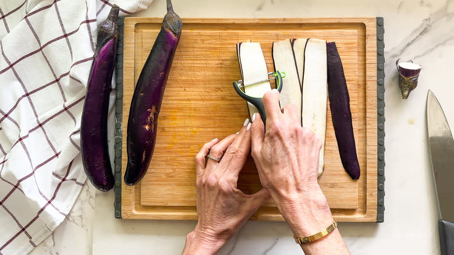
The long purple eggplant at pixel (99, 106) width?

1.5 inches

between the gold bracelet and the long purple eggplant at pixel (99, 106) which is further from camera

the long purple eggplant

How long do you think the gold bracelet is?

2.3 inches

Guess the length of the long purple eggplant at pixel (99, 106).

10.7 inches

